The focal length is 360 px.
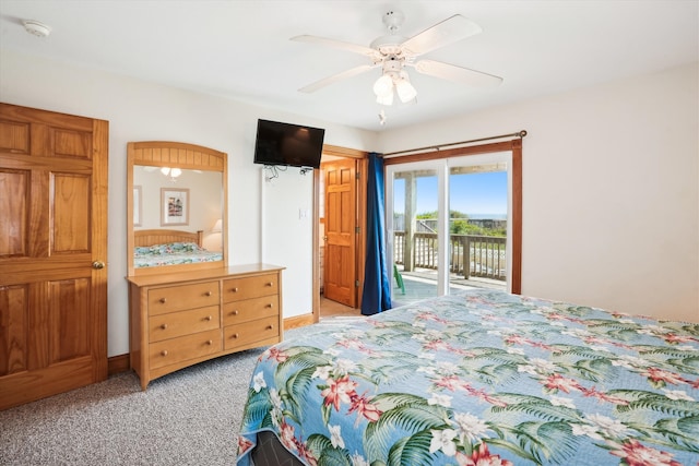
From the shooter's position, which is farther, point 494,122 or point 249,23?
point 494,122

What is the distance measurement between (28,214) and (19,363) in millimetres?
984

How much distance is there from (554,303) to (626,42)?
1.72 metres

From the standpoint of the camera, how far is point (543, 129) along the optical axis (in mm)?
3330

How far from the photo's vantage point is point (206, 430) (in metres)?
2.12

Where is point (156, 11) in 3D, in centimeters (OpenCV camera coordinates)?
(-106, -122, 197)

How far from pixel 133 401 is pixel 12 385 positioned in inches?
29.0

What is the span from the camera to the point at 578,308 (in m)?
2.17

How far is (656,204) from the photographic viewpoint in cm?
275

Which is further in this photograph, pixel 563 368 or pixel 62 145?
pixel 62 145

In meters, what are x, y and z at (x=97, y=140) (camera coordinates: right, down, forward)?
(-1.85, -0.68, 2.63)

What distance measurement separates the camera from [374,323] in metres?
1.83

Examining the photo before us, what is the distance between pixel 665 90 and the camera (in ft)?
8.84

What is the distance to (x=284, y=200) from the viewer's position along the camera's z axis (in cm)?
394

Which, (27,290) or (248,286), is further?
(248,286)

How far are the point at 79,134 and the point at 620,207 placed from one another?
419cm

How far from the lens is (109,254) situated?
9.24ft

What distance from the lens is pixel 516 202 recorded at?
354 cm

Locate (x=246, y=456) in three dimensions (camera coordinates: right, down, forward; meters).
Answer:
(-0.43, 0.93, 1.49)

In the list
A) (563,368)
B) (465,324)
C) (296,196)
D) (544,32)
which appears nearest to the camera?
(563,368)

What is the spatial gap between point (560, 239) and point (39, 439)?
4.01m

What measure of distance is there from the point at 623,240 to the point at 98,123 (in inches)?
164

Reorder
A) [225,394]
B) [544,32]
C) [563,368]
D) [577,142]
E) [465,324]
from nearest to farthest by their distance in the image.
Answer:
[563,368], [465,324], [544,32], [225,394], [577,142]
